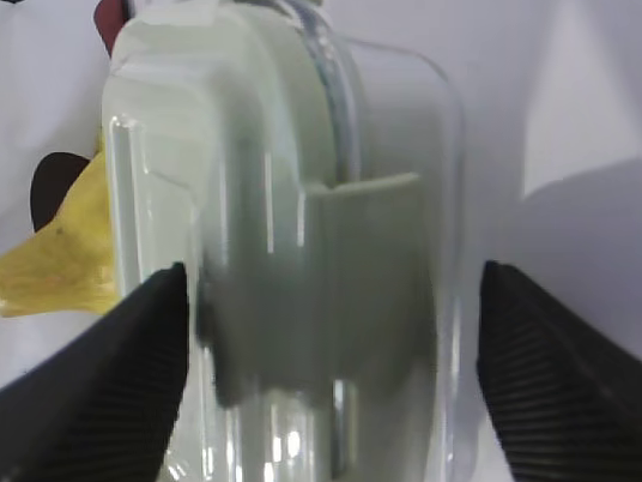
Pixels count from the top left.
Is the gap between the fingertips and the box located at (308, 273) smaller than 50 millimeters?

yes

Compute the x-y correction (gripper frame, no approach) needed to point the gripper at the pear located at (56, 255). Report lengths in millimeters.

Go 98 millimeters left and 42 millimeters down.

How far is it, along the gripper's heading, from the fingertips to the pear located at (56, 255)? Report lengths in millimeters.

Still 88 millimeters.

